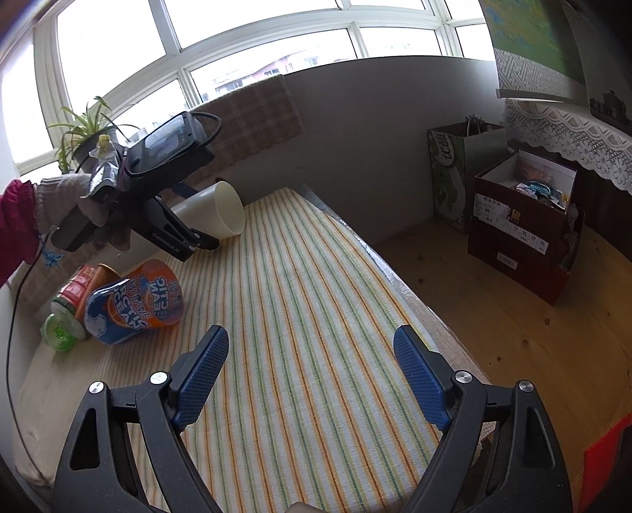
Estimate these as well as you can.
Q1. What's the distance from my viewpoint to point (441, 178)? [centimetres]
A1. Depth: 49.6cm.

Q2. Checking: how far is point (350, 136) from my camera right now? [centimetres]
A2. It's 42.1cm away.

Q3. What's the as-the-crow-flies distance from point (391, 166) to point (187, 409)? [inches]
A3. Looks like 21.3in.

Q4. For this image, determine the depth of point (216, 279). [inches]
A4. It's 9.6in away.

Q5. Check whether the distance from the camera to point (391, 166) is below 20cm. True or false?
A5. false

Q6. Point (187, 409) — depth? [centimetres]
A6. 6.3cm, roughly.

